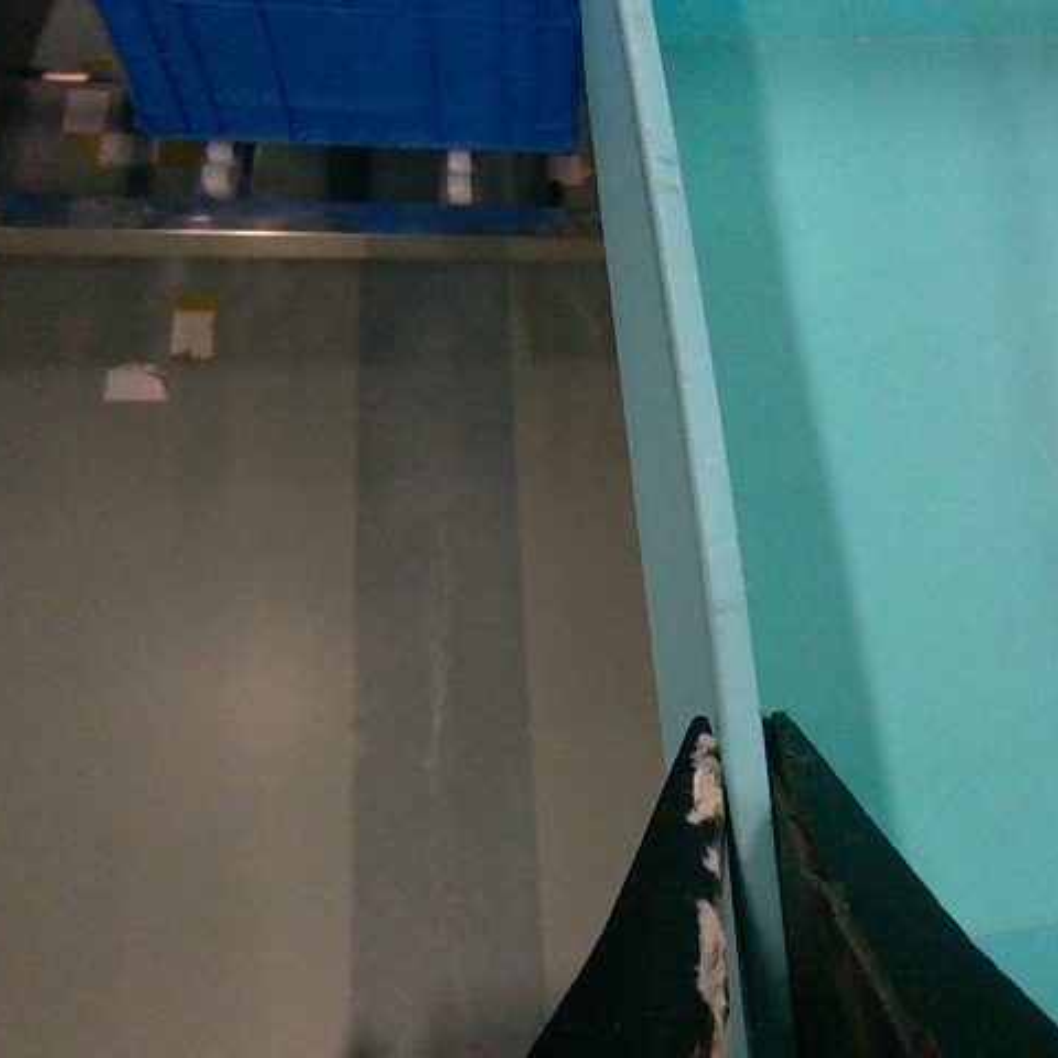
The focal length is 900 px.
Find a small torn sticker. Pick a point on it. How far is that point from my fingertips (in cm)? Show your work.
Where the fingertips would meet: pixel (735, 748), depth ~ 10.0 cm
Small torn sticker: pixel (135, 384), depth ~ 95.3 cm
Ahead = object depth - fingertip depth = 95.3 - 10.0 = 85.3 cm
Right of the fingertips ~ -56.7 cm
Down from the fingertips ~ -19.6 cm
Distance = sqrt(ahead**2 + right**2 + down**2) = sqrt(85.3**2 + (-56.7)**2 + (-19.6)**2) = 104.3 cm
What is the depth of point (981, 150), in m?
0.226
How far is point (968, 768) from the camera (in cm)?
19.3
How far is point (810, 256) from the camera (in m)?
0.215
